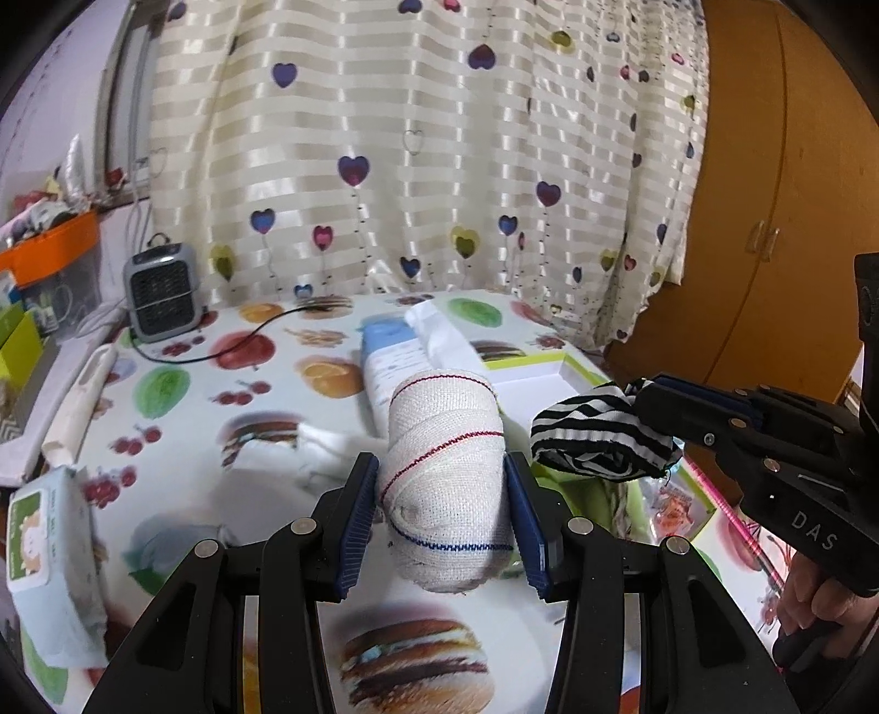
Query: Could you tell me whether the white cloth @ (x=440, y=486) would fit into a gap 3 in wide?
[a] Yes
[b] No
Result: a
